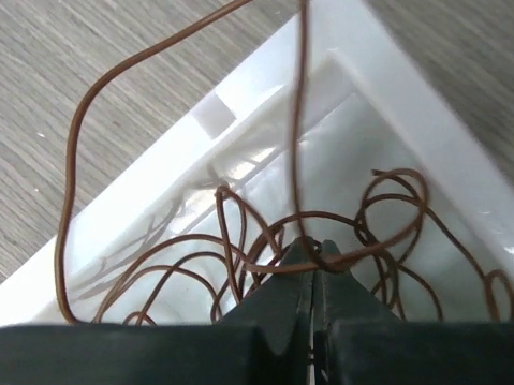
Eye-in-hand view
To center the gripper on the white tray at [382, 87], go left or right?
Right
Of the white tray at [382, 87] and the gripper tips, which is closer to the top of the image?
The white tray at [382, 87]
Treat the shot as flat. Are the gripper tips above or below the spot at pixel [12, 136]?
Below
